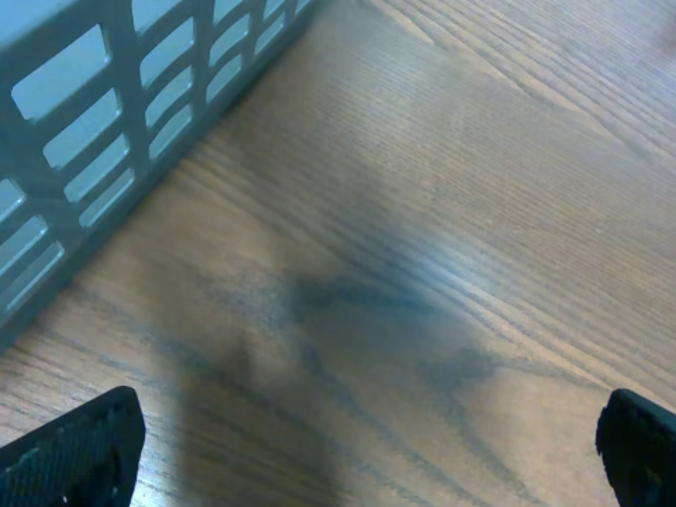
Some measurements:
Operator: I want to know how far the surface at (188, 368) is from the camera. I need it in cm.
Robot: 19.4 centimeters.
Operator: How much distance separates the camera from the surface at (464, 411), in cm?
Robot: 21.2 centimeters.
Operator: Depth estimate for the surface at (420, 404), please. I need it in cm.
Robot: 20.9 centimeters.
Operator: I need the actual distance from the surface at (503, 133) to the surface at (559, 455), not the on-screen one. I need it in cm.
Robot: 19.0 centimeters.
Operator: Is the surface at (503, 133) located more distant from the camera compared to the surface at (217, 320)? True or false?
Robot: True.
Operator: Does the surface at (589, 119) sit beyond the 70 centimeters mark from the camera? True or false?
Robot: False.
